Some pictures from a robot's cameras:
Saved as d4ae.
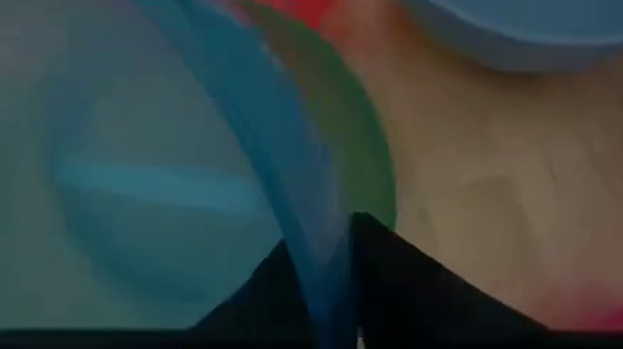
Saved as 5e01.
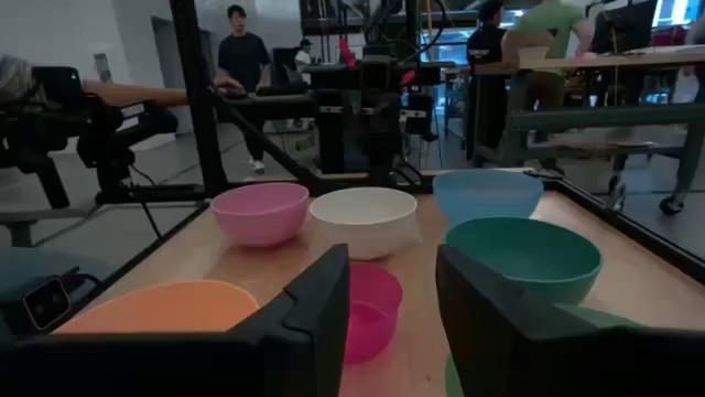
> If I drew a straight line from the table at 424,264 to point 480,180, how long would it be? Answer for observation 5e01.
About 25.7 cm, straight-line.
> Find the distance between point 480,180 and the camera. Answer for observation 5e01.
Point 480,180 sits about 66.1 cm away.
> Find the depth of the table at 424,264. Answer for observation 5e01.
48.1 cm or so.
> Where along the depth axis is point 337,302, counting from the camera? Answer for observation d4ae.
About 8.0 cm.
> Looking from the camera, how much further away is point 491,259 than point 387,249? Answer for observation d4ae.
Around 13.3 cm deeper.
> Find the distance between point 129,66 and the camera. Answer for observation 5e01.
Its depth is about 420.6 cm.
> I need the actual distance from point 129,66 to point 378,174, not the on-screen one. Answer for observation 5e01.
Somewhere around 463.6 cm.
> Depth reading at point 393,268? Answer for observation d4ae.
I'd say 7.8 cm.
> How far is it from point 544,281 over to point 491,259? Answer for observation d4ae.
It comes to 2.4 cm.
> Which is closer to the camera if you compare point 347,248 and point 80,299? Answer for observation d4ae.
Pretty sure it's point 347,248.
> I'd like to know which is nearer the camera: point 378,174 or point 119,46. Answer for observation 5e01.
point 378,174
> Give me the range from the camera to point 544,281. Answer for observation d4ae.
21.3 cm.
